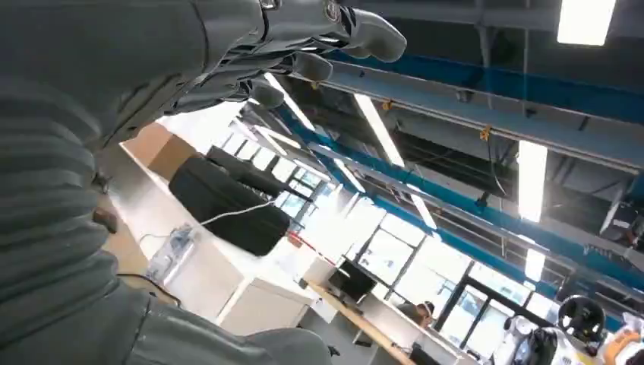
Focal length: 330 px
Input: please estimate depth for pixel [291, 322]
Answer in a sentence.
Output: Pixel [291, 322] appears at a camera distance of 0.722 m.
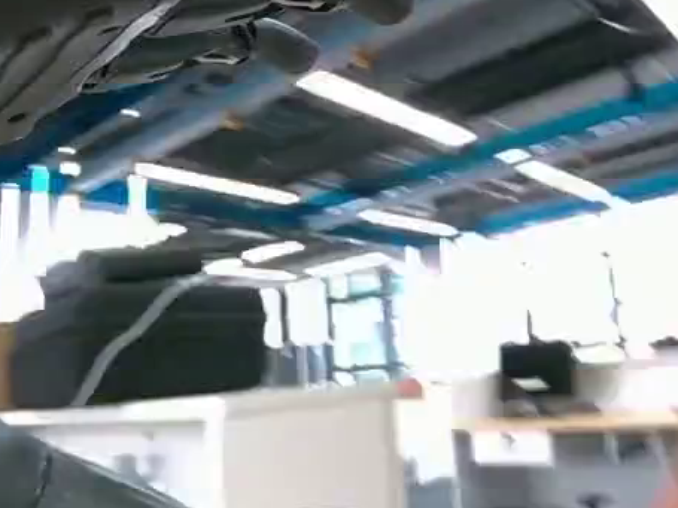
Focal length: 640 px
Input: please estimate depth for pixel [386, 447]
Answer in a sentence.
Output: Pixel [386, 447] appears at a camera distance of 0.667 m.
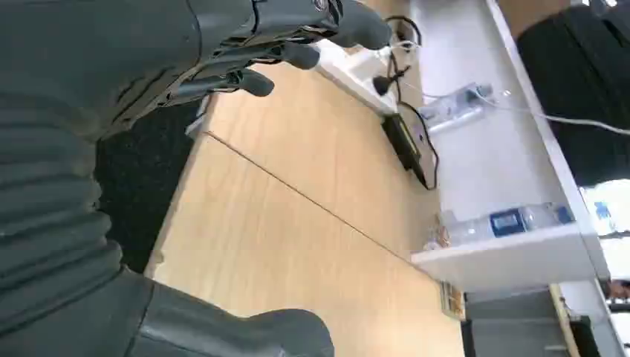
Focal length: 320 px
Input: please estimate depth for pixel [177, 280]
Answer in a sentence.
Output: Pixel [177, 280] appears at a camera distance of 0.264 m.
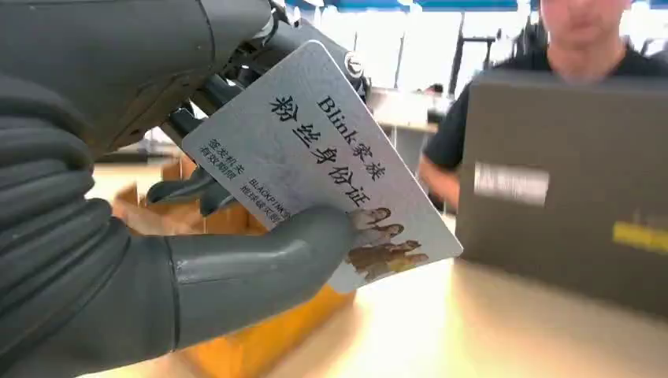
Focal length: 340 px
Input: please estimate depth for pixel [173, 168]
Answer in a sentence.
Output: Pixel [173, 168] appears at a camera distance of 0.367 m.
